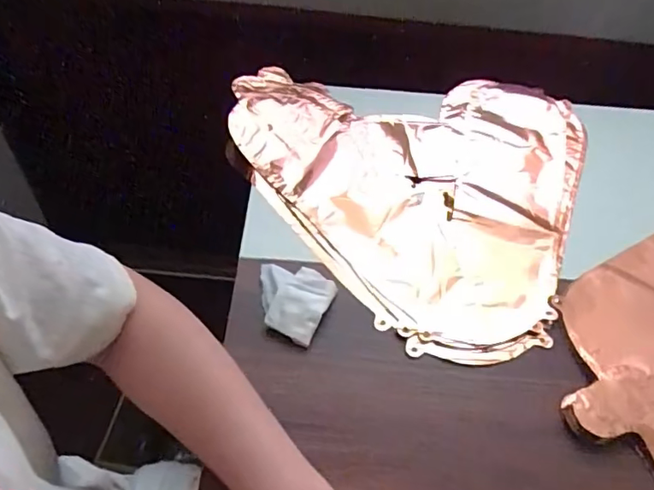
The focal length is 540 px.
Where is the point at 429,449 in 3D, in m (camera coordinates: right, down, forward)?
(0.075, 0.150, 0.394)

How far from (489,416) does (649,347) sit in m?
0.157

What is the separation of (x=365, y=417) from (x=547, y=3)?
89.7 cm

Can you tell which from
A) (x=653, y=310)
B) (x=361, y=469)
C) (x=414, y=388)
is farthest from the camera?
(x=653, y=310)

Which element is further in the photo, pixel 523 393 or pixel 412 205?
pixel 412 205

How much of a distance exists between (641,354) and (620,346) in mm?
17

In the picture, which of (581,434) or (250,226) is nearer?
(581,434)

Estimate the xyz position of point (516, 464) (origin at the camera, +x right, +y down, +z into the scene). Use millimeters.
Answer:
(139, 161, 392)

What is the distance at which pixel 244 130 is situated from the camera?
585 mm

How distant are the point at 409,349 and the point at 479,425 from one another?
0.256 feet

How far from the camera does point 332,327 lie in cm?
44.6

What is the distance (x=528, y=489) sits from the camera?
0.382 m

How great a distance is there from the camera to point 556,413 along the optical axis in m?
0.417

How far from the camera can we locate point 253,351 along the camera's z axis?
0.430 m

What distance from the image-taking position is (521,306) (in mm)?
474

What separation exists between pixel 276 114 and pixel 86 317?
0.362 m

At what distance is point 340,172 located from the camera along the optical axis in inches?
21.92

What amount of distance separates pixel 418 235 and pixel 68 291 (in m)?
0.311

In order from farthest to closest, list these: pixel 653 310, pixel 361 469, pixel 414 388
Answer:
pixel 653 310 > pixel 414 388 > pixel 361 469

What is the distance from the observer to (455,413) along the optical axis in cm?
41.2

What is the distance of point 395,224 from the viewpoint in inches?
20.23

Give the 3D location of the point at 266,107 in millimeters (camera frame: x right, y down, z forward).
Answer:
(-70, -158, 620)

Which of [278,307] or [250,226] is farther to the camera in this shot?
[250,226]
